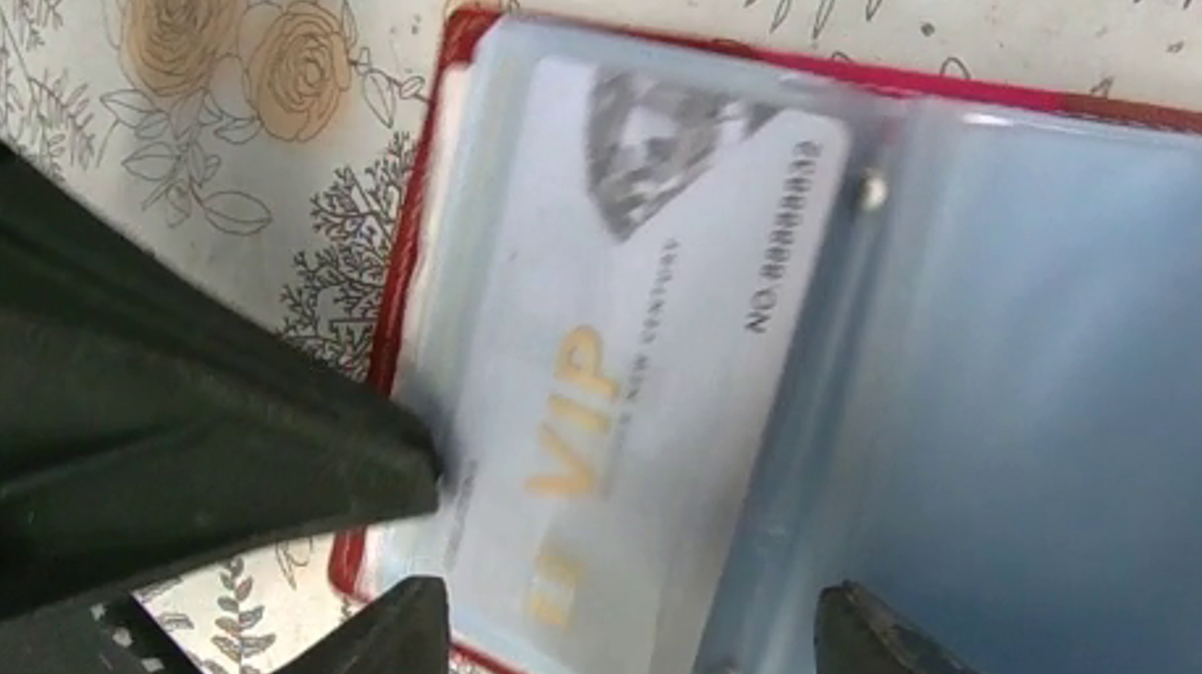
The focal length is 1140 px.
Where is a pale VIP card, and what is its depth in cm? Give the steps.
Pixel: (675, 182)
Endpoints: (548, 656), (697, 91)
Size in the image = sqrt((697 - 548)**2 + (656 - 91)**2) = 584 px
Physical size ~ 8.5 cm
Depth = focal length * physical size / size in the image = 1140 * 8.5 / 584 = 16.6 cm
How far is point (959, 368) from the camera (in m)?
0.141
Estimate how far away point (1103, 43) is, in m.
0.140
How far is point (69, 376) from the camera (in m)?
0.158
